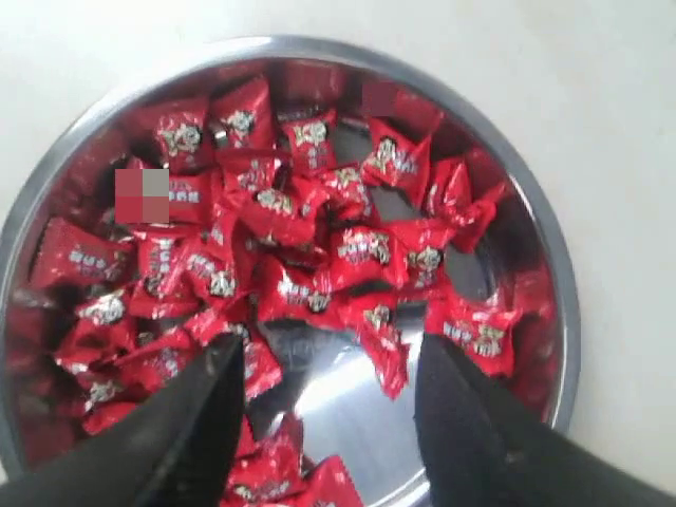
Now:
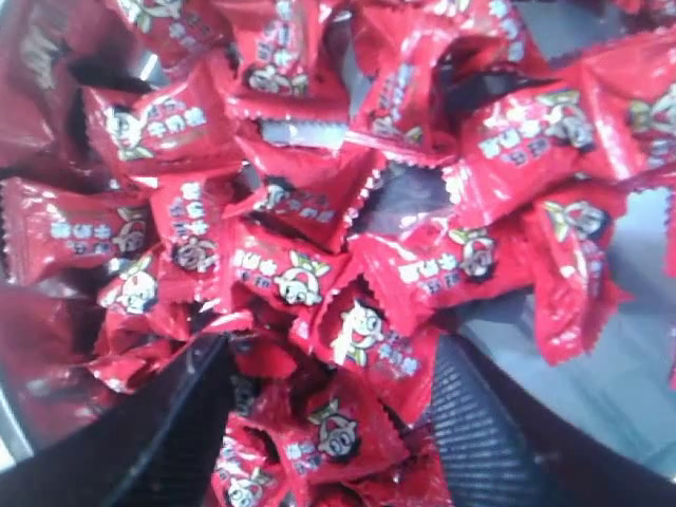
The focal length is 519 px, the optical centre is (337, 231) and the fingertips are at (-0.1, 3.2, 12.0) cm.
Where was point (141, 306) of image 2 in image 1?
[109, 321]
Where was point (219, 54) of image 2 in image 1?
[217, 171]
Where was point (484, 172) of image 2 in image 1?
[336, 264]
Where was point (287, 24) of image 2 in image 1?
[256, 171]
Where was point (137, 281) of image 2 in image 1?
[111, 304]
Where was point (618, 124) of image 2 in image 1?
[402, 258]
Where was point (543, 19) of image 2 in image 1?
[383, 200]
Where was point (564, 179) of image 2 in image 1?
[373, 278]
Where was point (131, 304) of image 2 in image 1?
[104, 317]
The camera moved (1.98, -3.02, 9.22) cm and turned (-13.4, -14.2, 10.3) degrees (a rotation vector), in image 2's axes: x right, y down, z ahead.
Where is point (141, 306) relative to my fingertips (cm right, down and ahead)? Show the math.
Same point in image 1: (109, 321)
Lens distortion: small
With the camera's turn undone = (109, 321) rotated by (13.4, 14.2, -10.3) degrees = (260, 222)
Shift in x = 260 - 141 = 119 px
Pixels from centre = 260 - 337 = -77 px
Depth = (focal length · move right - pixels from centre · move ahead) / shift = (519 · 1.98 - (-77) · 9.22) / 119 = (1027.62 - (-709.94)) / 119 = 1737.56 / 119 = 14.6 cm
Right of the camera = (x - centre x) · depth / focal length = (141 - 337) · 14.6 / 519 = -5.5 cm
Down from the camera = (y - centre y) · depth / focal length = (306 - 231) · 14.6 / 519 = 2.1 cm
From the fingertips = (right, down, depth) - fingertips = (-5.5, 2.1, 14.6) - (-0.1, 3.2, 12.0) = (-5.4, -1.1, 2.6) cm
If I closed now, would that point be between the fingertips? no
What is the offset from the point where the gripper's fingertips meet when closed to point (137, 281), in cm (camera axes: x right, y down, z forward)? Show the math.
Same point in image 1: (111, 304)
Lens distortion: small
With the camera's turn undone = (111, 304) rotated by (13.4, 14.2, -10.3) degrees = (258, 206)
Shift in x = 258 - 137 = 121 px
Pixels from centre = 258 - 337 = -79 px
Depth = (focal length · move right - pixels from centre · move ahead) / shift = (519 · 1.98 - (-79) · 9.22) / 121 = (1027.62 - (-728.38)) / 121 = 1756 / 121 = 14.5 cm
Right of the camera = (x - centre x) · depth / focal length = (137 - 337) · 14.5 / 519 = -5.6 cm
Down from the camera = (y - centre y) · depth / focal length = (281 - 231) · 14.5 / 519 = 1.4 cm
From the fingertips = (right, down, depth) - fingertips = (-5.6, 1.4, 14.5) - (-0.1, 3.2, 12.0) = (-5.5, -1.8, 2.5) cm
If I closed now, would that point be between the fingertips? no
